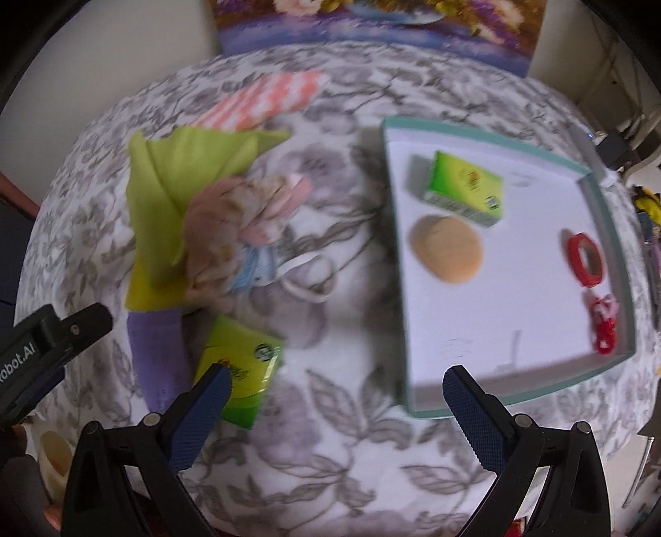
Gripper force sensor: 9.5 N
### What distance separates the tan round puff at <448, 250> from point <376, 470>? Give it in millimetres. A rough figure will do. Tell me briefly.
161 mm or so.

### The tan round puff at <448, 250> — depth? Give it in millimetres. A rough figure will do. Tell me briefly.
Roughly 160 mm.

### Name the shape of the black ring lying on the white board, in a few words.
The ring is red, not black; it's round.

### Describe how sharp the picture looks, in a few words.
Slightly soft, but objects are recognisable.

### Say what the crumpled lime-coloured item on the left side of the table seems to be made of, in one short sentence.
It seems to be made of soft fabric.

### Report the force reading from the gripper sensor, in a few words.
9.5 N

